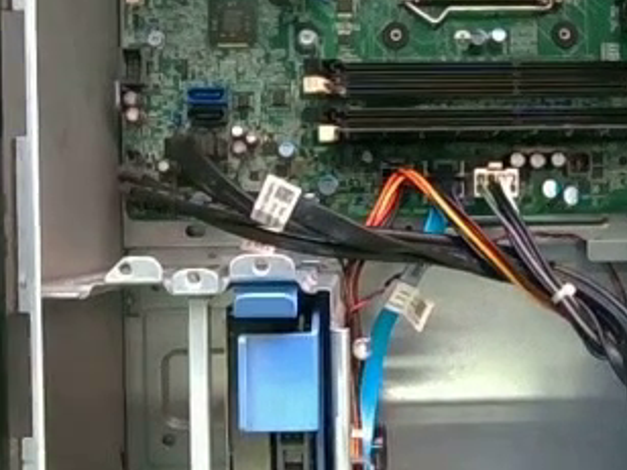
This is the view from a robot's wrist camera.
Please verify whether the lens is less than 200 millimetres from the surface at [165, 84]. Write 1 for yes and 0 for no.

0

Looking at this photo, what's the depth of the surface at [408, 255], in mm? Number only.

304

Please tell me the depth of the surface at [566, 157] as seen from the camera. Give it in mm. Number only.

345

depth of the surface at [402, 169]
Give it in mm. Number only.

327

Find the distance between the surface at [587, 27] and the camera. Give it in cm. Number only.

35.1

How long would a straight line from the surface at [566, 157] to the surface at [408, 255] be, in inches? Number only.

3.8

